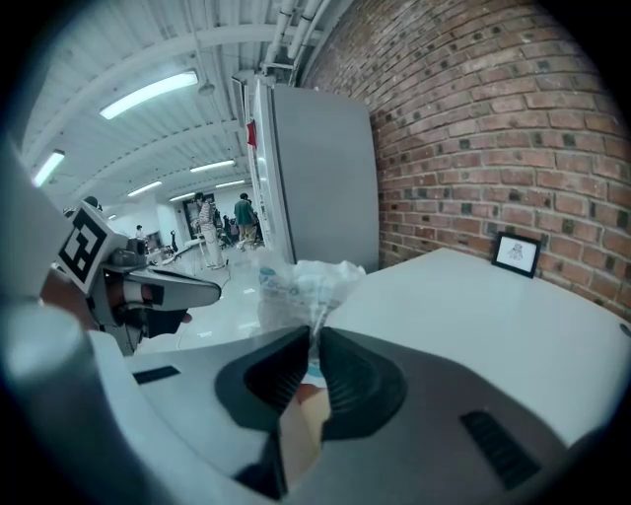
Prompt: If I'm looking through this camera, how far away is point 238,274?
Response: 93.2 in

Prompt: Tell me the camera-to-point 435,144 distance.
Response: 16.5 in

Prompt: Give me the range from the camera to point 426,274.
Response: 14.5 in

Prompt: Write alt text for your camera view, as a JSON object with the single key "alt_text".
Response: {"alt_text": "Fisheye view of a robot gripper holding a clear bag beside a white tabletop, with a small framed picture, a tall grey cabinet-like unit and people in the background."}

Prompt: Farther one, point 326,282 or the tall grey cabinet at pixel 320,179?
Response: the tall grey cabinet at pixel 320,179

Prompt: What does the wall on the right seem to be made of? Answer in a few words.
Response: Reddish-brown brick

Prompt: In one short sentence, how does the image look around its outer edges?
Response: The corners fade to black and the edges are blurry, as with a fisheye lens.

